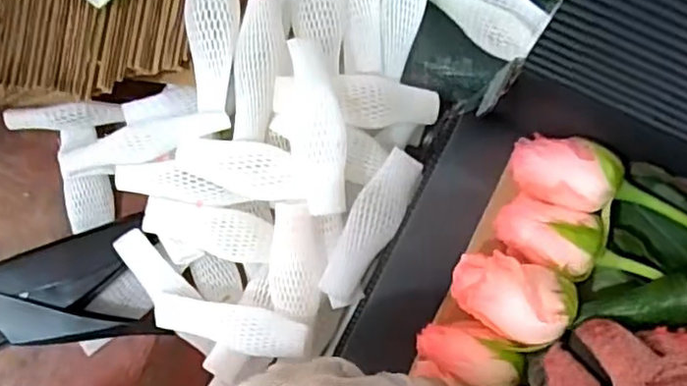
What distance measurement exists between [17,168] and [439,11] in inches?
10.71

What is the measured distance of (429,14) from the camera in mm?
384

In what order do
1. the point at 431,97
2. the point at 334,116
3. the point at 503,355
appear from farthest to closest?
the point at 431,97 > the point at 334,116 > the point at 503,355

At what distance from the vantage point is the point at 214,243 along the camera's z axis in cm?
36.3

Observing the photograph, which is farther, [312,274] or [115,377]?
[115,377]

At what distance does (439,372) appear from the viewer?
291mm

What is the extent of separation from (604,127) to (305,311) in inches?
6.77

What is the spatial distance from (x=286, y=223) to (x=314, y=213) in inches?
0.66

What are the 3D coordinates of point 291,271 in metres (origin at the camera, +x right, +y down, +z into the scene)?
(-0.028, 0.042, 0.350)

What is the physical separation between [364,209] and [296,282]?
2.08 inches

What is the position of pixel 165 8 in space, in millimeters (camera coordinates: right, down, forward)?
(-97, -100, 360)

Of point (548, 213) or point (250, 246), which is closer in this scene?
point (548, 213)

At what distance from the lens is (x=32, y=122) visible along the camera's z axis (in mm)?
387

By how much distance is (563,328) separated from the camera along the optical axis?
0.909 ft

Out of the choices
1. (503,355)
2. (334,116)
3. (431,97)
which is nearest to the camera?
(503,355)

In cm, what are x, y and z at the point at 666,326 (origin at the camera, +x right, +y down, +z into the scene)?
(13.1, 5.5, 27.6)

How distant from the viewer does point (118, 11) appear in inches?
14.06

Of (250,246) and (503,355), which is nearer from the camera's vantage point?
(503,355)

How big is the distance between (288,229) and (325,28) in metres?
0.115

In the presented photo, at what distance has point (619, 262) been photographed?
0.296 meters

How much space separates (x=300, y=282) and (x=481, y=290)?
0.107 metres

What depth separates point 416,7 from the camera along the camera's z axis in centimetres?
37.7

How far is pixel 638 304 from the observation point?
283 mm
